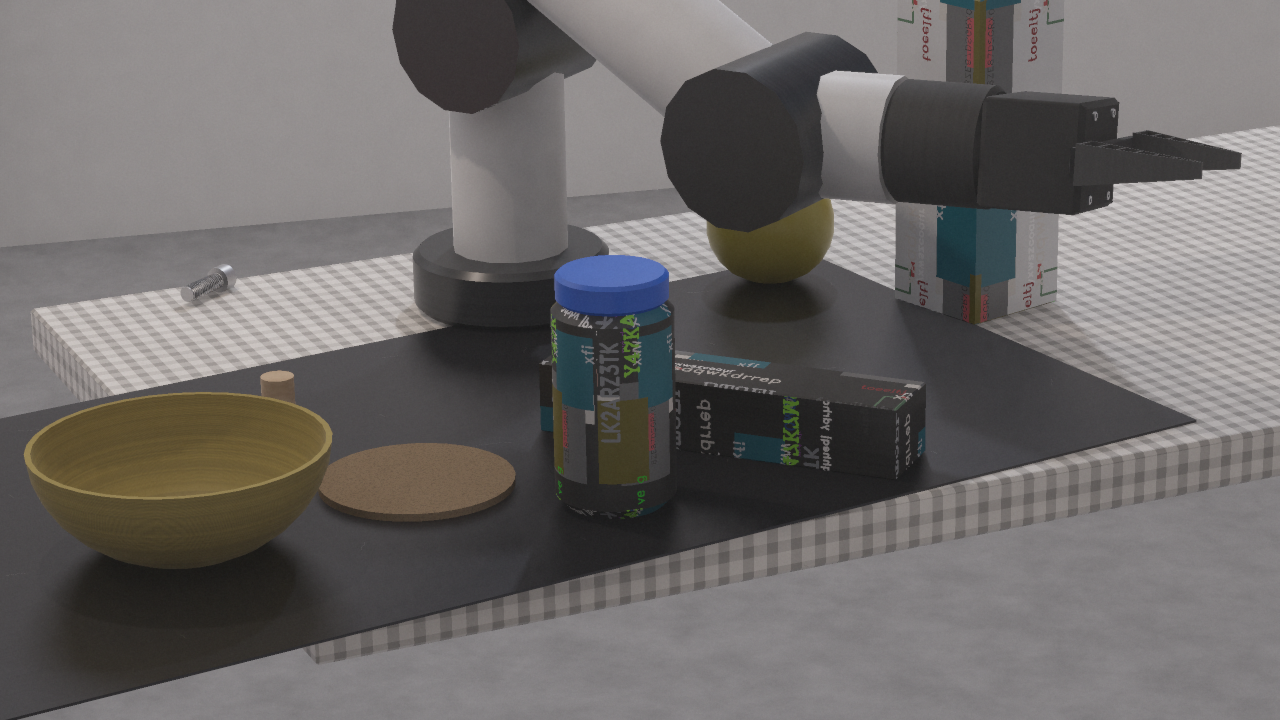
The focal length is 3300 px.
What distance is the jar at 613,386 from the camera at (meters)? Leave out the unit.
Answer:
1.61
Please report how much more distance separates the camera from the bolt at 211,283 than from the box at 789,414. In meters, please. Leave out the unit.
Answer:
0.29
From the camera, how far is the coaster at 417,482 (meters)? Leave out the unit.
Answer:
1.68
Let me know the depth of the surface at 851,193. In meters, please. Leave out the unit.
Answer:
1.76
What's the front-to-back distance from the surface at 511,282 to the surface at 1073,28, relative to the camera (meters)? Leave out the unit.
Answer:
3.52
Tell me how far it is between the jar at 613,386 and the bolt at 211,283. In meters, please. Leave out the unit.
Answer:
0.46
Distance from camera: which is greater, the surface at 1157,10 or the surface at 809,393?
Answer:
surface at 1157,10
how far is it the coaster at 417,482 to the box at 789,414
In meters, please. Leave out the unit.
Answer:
0.19
